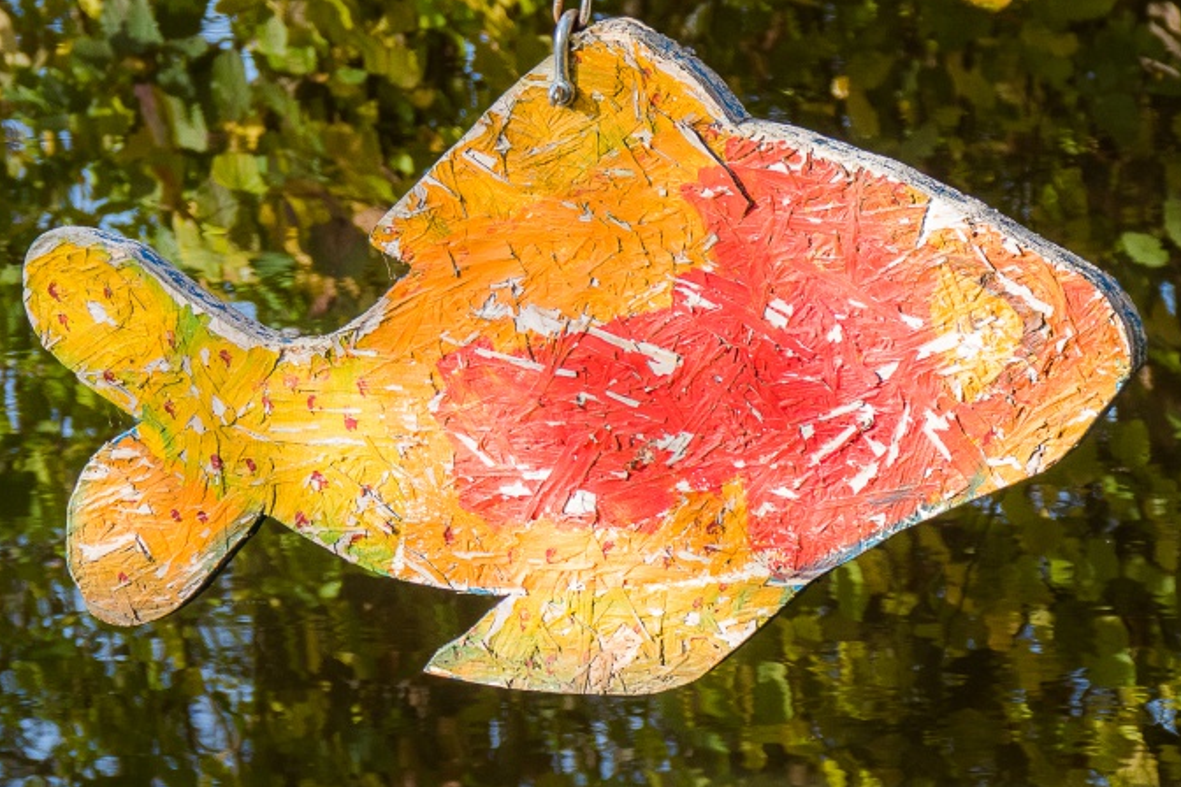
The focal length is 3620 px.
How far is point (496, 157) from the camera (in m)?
1.952
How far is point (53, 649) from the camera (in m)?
2.219
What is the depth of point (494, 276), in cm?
196.3
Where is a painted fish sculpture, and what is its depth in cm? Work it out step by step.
Position in the image: (593, 378)
Endpoints: (99, 450), (1132, 313)
Apparent size = √((1132 − 99)² + (450 − 313)²) = 1042 px
Physical size ≈ 56.0 cm
Distance = focal length × physical size / apparent size = 3620 × 56.0 / 1042 = 194.5 cm
